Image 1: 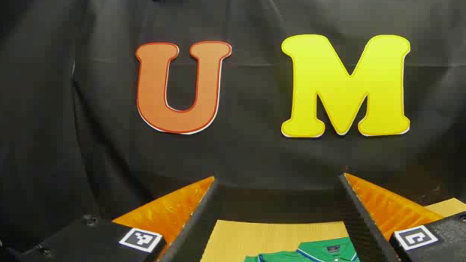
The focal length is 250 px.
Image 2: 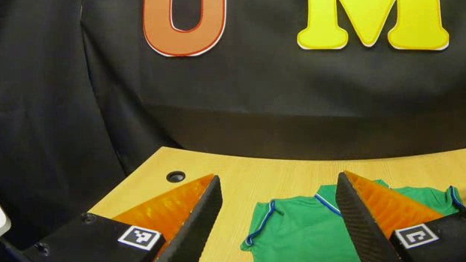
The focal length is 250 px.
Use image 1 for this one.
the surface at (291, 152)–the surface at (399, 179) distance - 33 cm
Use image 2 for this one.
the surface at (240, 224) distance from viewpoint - 47 cm
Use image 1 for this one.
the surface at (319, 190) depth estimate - 59 cm
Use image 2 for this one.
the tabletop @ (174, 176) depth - 63 cm
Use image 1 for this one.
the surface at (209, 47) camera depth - 60 cm
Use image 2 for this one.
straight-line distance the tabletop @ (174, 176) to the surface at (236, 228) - 25 cm
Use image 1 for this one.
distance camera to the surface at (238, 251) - 56 cm
